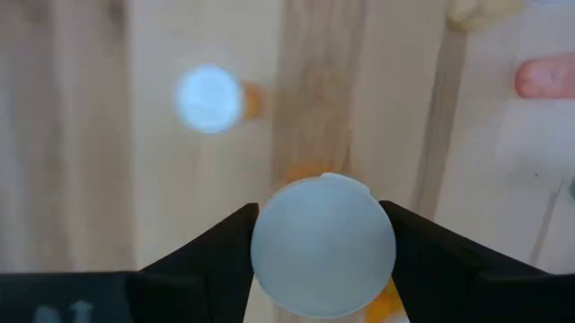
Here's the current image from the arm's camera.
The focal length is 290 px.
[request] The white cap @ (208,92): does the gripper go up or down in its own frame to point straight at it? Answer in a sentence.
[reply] Go up.
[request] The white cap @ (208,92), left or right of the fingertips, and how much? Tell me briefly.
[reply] About 1.6 inches to the left, I think.
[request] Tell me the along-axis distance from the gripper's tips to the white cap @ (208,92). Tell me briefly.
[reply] 0.7 inches along the approach axis.
